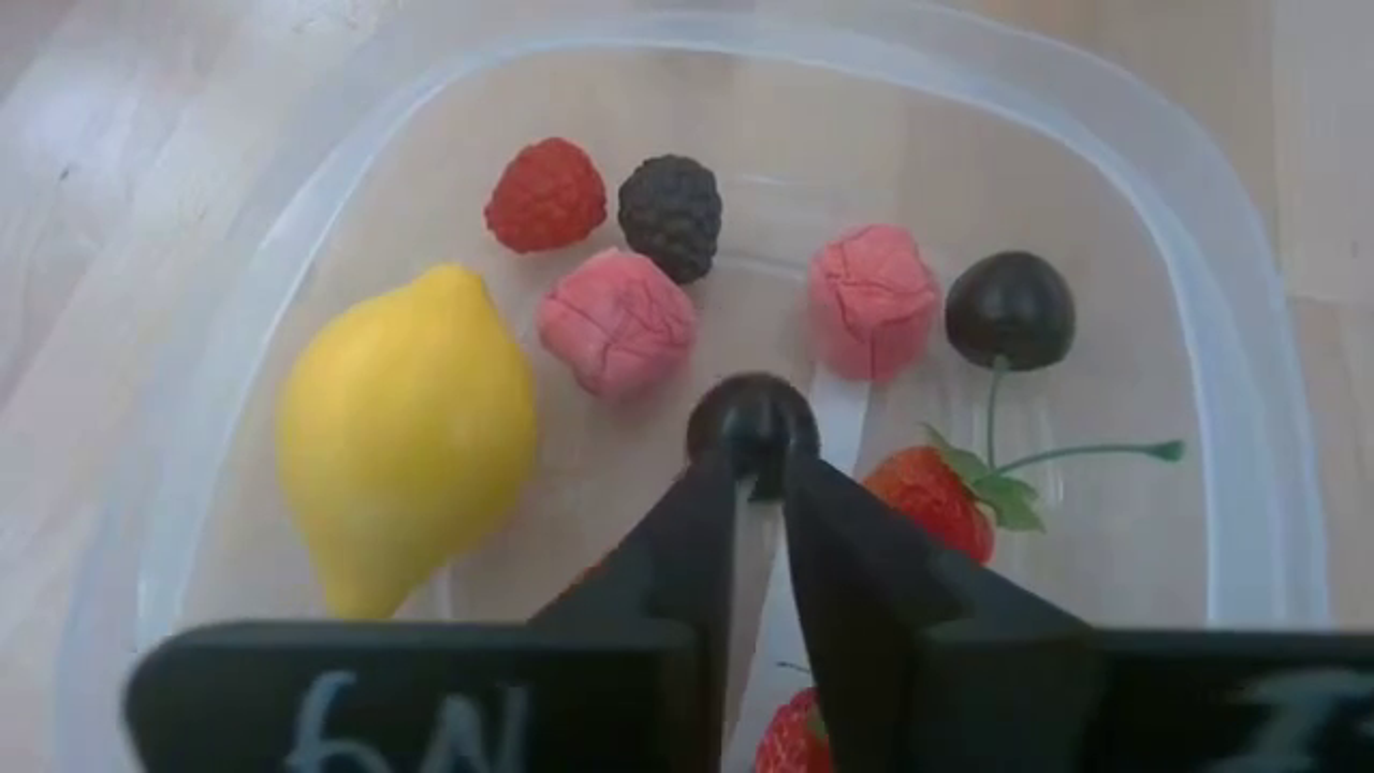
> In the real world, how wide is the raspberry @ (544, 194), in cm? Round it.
approximately 3cm
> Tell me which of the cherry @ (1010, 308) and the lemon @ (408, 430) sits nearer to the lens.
the lemon
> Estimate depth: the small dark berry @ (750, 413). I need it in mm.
approximately 129mm
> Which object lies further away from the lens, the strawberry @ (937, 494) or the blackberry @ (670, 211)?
the blackberry
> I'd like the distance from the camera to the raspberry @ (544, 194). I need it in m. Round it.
approximately 0.15m
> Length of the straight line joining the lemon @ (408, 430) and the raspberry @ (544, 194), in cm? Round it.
approximately 6cm
